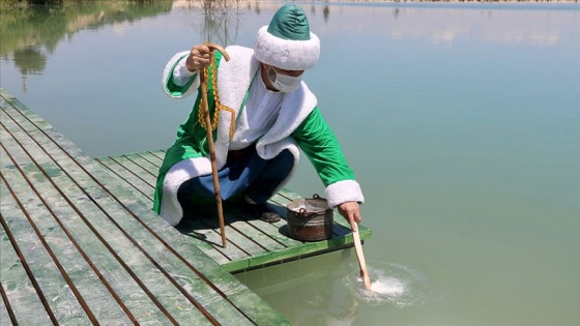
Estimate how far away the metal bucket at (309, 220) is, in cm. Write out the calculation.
Edges: (314, 194), (314, 241)
True size ~ 20.9 cm
Size in pixels = 241 - 194 = 47 px
Focal length ~ 660 px
Depth = focal length * true size / size in pixels = 660 * 20.9 / 47 = 293.5 cm
